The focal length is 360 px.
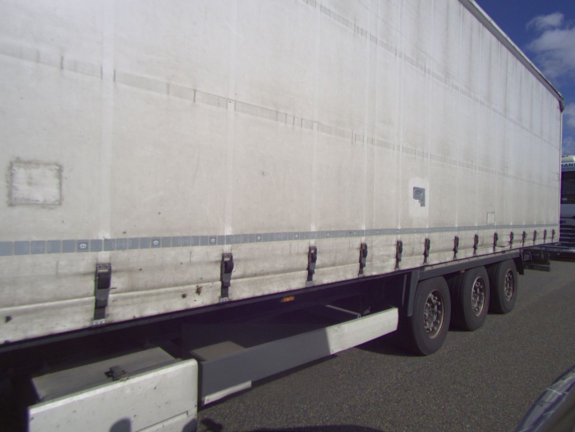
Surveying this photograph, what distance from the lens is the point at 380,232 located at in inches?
121

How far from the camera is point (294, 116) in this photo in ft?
7.51

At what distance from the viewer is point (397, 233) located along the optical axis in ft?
11.1

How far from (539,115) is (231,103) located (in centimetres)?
663

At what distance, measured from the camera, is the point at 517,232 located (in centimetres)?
571

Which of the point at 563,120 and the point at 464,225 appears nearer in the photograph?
the point at 464,225

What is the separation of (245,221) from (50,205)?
0.94 metres

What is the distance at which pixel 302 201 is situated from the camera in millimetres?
2426

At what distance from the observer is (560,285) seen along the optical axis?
8.02m

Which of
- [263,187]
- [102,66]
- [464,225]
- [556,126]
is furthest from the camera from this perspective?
[556,126]

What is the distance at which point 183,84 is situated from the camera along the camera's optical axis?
1838 mm

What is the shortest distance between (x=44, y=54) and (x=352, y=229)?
6.99 feet

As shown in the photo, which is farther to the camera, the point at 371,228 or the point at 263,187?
the point at 371,228

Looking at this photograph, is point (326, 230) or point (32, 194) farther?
point (326, 230)

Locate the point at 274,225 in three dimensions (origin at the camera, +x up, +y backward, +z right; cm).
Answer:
(-6, -216, -8)

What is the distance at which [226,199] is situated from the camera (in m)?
1.87

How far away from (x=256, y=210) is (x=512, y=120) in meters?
4.92

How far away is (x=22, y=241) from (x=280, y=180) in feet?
4.61

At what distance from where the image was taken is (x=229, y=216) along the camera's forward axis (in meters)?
1.90

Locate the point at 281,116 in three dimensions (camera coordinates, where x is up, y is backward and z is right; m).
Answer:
(0.62, -2.30, -0.04)

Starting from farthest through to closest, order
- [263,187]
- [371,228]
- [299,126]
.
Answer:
[371,228]
[299,126]
[263,187]

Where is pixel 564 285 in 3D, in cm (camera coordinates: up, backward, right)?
(-144, -799, 596)

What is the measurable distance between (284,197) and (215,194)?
576 mm
